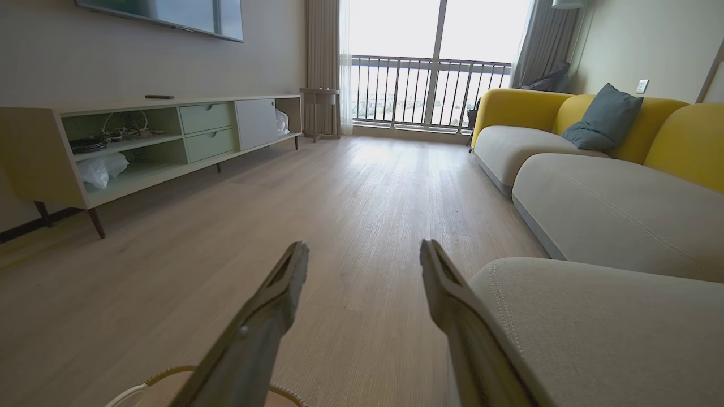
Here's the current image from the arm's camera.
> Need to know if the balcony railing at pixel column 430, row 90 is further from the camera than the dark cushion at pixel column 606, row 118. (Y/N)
Y
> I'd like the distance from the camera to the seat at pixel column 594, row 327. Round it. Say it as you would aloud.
thirty-three centimetres
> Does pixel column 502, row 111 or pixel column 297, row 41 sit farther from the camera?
pixel column 297, row 41
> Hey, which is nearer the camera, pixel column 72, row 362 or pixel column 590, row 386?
pixel column 590, row 386
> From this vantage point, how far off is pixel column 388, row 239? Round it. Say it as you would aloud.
one hundred nineteen centimetres
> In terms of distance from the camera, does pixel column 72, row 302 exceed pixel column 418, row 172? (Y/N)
N
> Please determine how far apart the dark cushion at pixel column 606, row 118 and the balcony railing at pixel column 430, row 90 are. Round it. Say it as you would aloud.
two hundred seventeen centimetres
